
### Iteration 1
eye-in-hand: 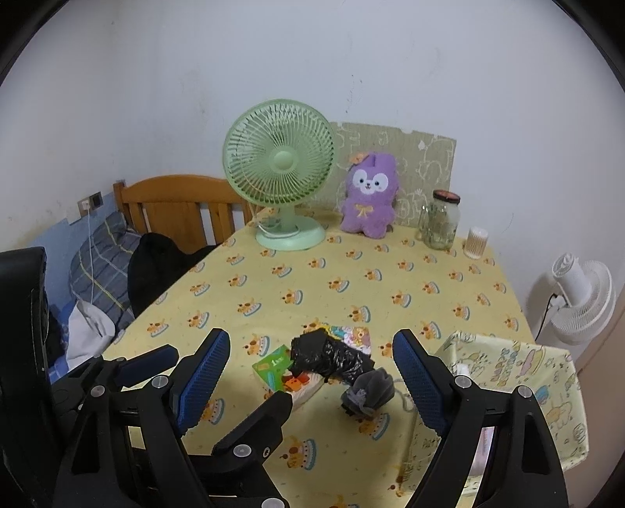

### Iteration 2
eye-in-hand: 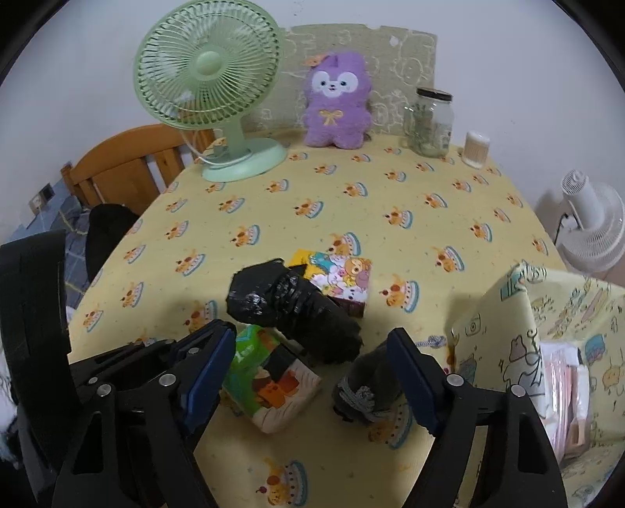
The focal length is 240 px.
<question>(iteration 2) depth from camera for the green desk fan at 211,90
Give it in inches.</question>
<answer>Around 9.2 inches</answer>
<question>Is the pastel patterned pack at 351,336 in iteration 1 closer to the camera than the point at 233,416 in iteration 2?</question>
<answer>No</answer>
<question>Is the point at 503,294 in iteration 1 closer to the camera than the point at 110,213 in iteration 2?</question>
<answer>Yes</answer>
